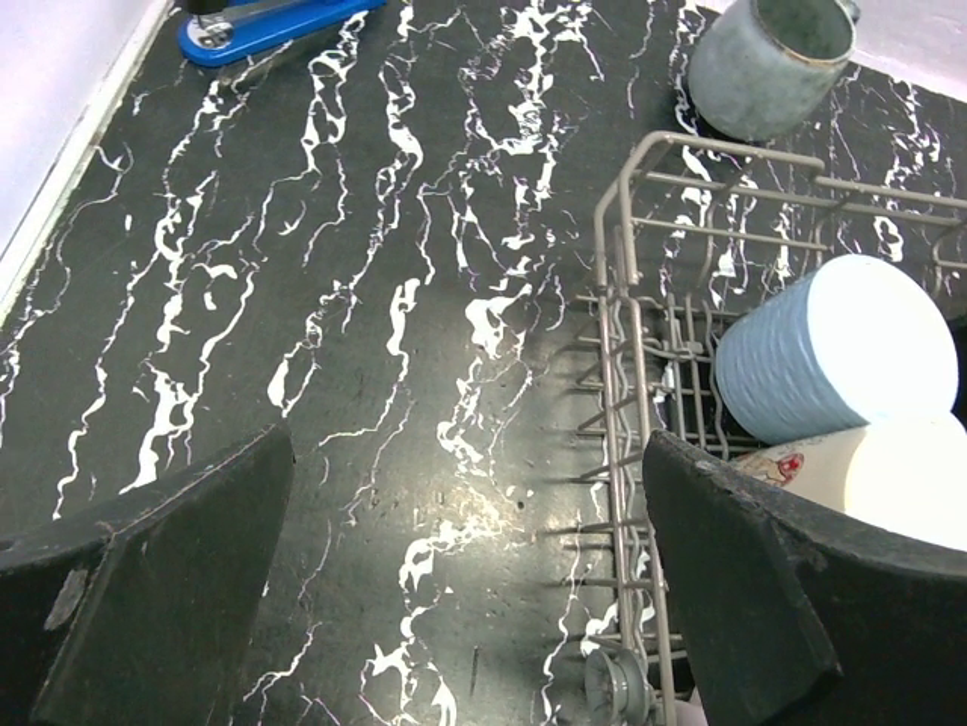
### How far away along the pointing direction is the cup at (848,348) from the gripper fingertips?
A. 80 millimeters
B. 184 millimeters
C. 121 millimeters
C

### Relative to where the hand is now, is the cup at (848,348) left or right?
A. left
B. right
B

